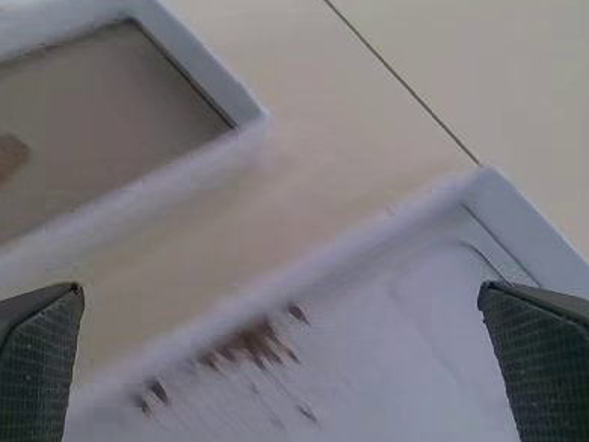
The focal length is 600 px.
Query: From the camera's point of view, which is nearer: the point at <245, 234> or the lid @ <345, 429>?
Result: lid @ <345, 429>
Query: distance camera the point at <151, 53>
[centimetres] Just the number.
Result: 27.0
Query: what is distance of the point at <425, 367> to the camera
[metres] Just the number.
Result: 0.214
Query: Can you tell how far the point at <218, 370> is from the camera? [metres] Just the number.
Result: 0.195
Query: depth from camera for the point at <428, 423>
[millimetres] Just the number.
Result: 202
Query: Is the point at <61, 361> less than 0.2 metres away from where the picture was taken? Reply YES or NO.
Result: YES
